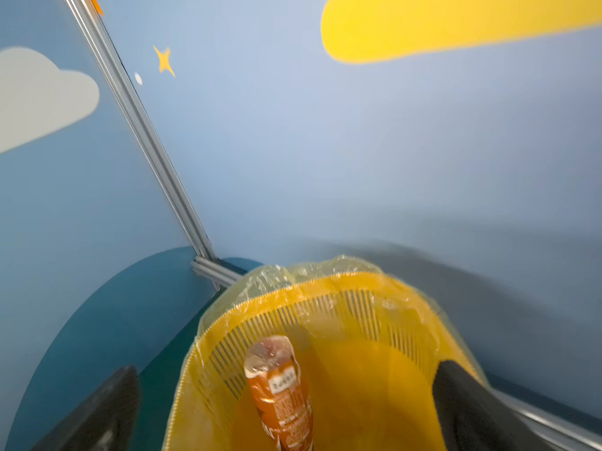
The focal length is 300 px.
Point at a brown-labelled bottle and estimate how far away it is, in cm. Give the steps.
Position in the image: (285, 408)
Opposite edges: (262, 426), (310, 408)
Size in the image = sqrt((310 - 262)^2 + (426 - 408)^2) = 51 px
Real size ≈ 5.2 cm
Distance = focal length * real size / size in the image = 300 * 5.2 / 51 = 30.6 cm
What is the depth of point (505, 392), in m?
0.411
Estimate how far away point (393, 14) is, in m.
0.263
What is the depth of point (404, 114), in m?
0.306
